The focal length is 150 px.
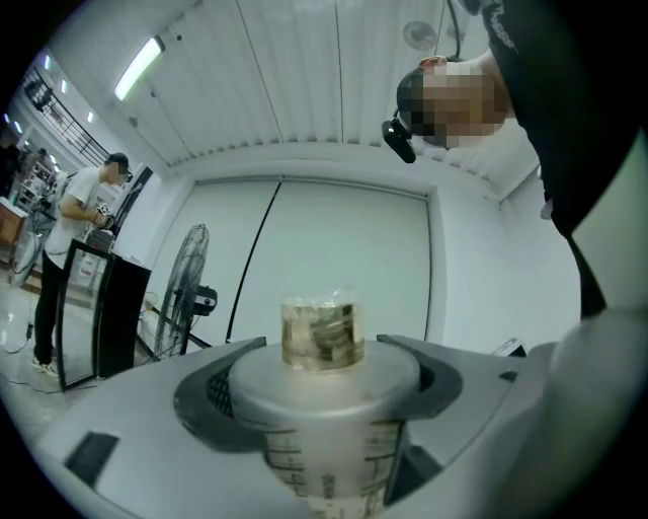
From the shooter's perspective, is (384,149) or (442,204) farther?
(384,149)

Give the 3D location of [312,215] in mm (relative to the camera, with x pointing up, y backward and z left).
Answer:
(484, -1636, 130)

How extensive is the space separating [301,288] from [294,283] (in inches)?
3.37

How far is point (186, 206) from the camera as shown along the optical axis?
2051 millimetres

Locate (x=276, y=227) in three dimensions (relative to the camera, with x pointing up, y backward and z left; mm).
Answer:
(353, -1634, 525)

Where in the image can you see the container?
[324, 436]

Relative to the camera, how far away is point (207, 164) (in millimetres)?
1937

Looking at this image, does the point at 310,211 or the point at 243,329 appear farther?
the point at 310,211

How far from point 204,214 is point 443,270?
119.76 inches

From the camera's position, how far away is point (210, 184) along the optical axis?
6.978 ft

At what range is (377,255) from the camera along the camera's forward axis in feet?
4.620

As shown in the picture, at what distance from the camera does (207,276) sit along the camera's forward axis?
61.13 inches

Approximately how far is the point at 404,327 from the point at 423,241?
0.877 meters

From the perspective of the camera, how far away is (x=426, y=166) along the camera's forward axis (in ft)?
4.588

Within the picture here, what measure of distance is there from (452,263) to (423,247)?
34.3cm

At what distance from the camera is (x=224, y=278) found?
1.517 m

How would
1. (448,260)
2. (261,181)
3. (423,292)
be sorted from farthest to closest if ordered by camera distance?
(261,181) > (423,292) > (448,260)

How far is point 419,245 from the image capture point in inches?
55.01
